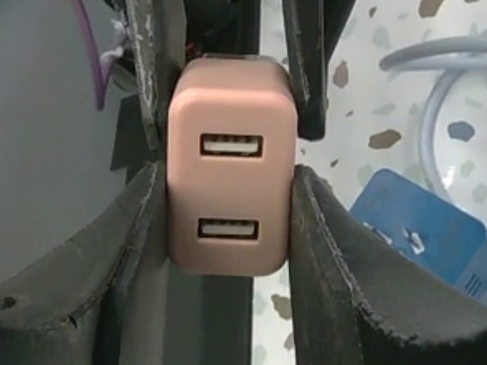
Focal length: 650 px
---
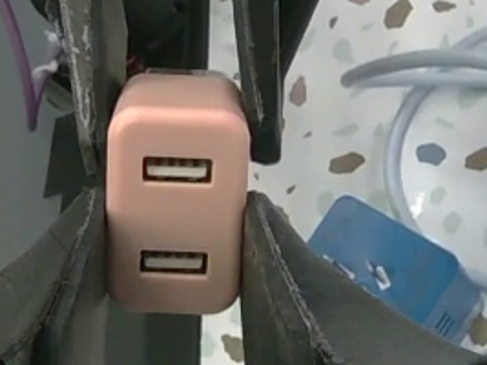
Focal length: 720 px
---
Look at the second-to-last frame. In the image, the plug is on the right.
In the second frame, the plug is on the right.
